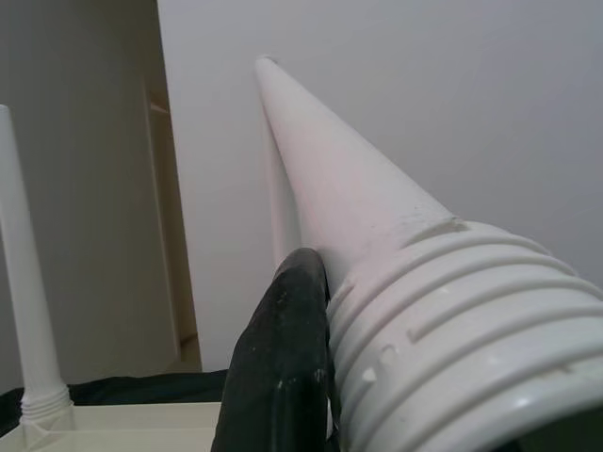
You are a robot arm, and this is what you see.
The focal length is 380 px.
* **measured depth of the point at <380, 377>:** 69 mm
* **estimated 3D distance, the point at <399, 352> to the point at <350, 241>:** 24 mm
* **the point at <324, 167> depth:** 103 mm
* **the point at <414, 276> / the point at <359, 281> distance:** 10 mm
* **the point at <350, 241> z distance from camera:** 81 mm
* **the point at <359, 281> z-depth:** 70 mm
* **sensor-to-point at <485, 416> distance:** 59 mm
